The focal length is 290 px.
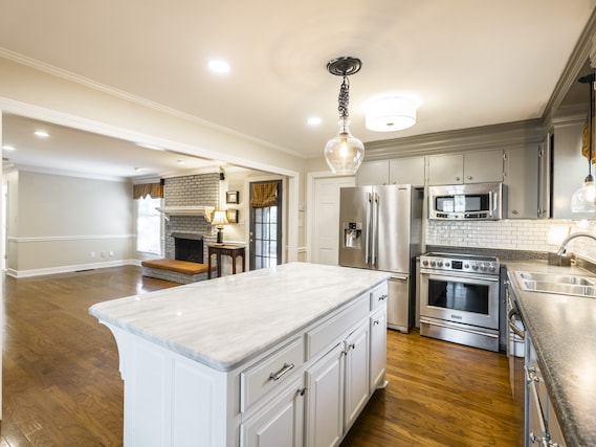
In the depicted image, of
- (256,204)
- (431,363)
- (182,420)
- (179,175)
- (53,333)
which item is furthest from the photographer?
(179,175)

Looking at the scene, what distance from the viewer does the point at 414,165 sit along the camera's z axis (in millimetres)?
3798

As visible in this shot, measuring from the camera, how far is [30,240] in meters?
6.56

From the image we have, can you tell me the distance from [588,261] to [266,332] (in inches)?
122

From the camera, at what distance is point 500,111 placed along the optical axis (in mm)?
2866

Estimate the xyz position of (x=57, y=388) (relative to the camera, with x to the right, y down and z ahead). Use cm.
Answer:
(-195, 134, 239)

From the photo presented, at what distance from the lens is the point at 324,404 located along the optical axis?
1.52m

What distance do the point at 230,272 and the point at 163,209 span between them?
8.16 ft

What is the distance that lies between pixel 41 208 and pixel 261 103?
22.4 ft

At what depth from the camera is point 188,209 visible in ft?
21.6

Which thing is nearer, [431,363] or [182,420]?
[182,420]

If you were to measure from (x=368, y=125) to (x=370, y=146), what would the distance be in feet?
4.86

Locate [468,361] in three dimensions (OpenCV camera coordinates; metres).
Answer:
(1.70, 1.38, 2.88)

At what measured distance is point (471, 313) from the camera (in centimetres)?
321

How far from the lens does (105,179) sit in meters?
7.86

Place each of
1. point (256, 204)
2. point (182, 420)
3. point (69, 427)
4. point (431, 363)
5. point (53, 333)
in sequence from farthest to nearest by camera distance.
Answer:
point (256, 204)
point (53, 333)
point (431, 363)
point (69, 427)
point (182, 420)

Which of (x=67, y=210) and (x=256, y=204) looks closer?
(x=256, y=204)

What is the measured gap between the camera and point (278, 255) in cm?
541

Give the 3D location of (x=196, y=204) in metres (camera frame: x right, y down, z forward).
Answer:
(-2.29, -0.43, 6.64)

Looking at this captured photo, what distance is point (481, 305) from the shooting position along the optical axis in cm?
317

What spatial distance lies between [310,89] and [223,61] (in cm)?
74

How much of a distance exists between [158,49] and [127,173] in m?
6.52
